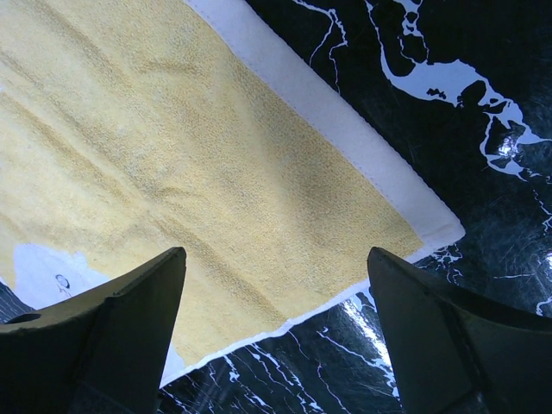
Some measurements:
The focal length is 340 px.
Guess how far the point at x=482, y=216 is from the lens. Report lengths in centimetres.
14.0

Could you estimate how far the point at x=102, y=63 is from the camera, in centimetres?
17.2

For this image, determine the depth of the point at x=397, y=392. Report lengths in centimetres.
23.3

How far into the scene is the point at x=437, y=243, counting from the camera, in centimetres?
14.8

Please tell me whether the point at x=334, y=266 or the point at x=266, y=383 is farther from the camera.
point at x=266, y=383

